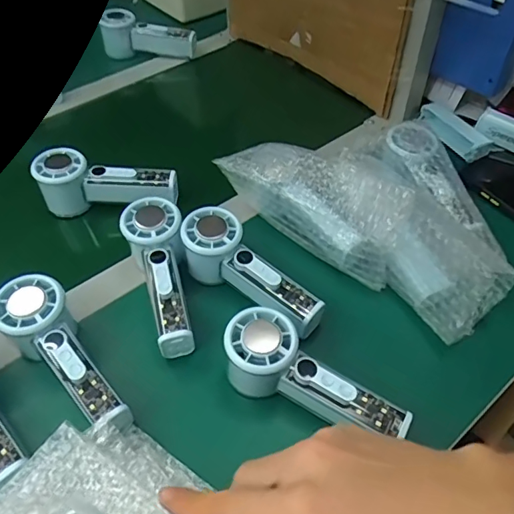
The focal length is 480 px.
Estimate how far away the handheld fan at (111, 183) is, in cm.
54.4
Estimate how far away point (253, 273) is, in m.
0.42
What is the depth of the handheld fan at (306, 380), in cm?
38.7
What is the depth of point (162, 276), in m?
0.43
